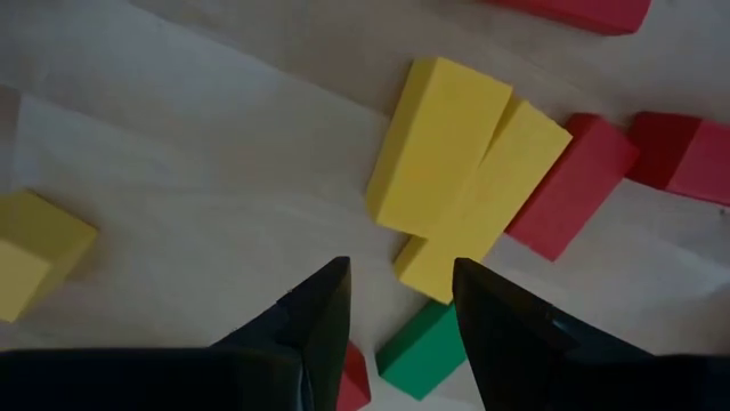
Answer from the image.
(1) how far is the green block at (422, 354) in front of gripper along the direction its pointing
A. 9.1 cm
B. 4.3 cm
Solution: B
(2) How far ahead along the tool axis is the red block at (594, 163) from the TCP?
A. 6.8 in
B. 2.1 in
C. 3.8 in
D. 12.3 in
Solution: B
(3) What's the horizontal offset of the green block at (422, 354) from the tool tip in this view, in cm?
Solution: 1.5 cm right
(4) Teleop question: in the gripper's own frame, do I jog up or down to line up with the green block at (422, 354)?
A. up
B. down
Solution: B
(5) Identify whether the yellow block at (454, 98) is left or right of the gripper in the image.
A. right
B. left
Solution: A
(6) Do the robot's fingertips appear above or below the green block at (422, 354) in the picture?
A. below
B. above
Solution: B
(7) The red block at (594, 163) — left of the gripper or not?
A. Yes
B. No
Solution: B
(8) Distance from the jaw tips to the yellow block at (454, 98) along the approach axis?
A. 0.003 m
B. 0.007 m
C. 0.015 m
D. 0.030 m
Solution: D
